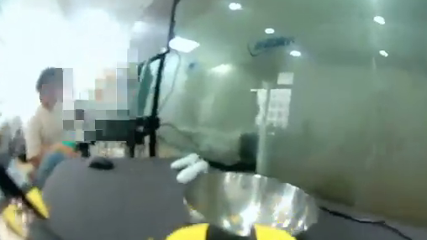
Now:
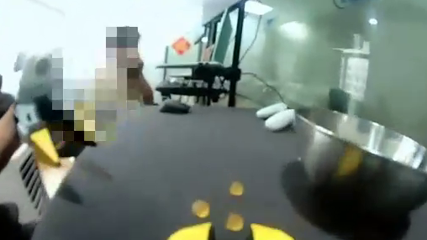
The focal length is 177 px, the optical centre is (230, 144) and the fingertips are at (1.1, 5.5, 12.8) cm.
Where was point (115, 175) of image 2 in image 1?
[63, 236]
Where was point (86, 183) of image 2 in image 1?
out of view
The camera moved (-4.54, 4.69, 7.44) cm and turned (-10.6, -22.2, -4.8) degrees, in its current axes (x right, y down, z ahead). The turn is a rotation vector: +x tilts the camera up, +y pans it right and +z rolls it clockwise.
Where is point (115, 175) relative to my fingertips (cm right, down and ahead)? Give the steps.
In image 1: (63, 236)
Lens distortion: too large to triangulate
Depth: about 18.6 cm
Right of the camera: about -14.5 cm
Down from the camera: about 4.0 cm
Offset = (right, down, depth) - fingertips = (-14.5, 4.0, 18.6) - (1.1, 5.5, 12.8) = (-15.6, -1.5, 5.8) cm
Would closing now pinch that exact spot? no
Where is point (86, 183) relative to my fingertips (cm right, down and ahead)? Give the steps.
In image 1: out of view, so can't triangulate
Depth: about 15.8 cm
Right of the camera: about -17.4 cm
Down from the camera: about 4.8 cm
Offset = (right, down, depth) - fingertips = (-17.4, 4.8, 15.8) - (1.1, 5.5, 12.8) = (-18.5, -0.7, 3.0) cm
Would closing now pinch that exact spot? no
